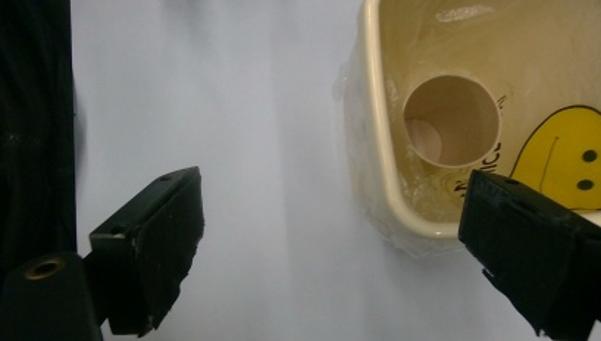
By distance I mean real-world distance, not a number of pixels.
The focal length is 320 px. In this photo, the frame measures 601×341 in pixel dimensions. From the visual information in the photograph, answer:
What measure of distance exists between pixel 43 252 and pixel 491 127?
40.2 cm

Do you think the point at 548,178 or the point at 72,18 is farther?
the point at 72,18

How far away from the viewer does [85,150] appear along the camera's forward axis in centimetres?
31.6

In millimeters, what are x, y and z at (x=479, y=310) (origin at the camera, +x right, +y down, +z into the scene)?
(173, 135, 307)

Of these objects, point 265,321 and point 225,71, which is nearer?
point 265,321

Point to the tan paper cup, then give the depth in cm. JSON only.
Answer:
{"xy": [450, 122], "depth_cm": 29.2}

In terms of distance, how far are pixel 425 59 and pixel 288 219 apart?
0.190m

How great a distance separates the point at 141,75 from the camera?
324mm

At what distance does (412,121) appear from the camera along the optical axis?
1.032 ft

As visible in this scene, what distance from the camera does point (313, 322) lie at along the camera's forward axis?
0.304m

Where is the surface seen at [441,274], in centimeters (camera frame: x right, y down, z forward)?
(13.7, 10.1, 31.0)

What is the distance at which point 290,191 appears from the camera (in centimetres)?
31.6

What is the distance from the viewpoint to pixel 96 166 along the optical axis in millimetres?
314

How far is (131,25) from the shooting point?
1.080 feet

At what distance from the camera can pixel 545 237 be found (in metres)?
0.066

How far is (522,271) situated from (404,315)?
0.265 meters

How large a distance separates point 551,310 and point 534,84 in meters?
0.246
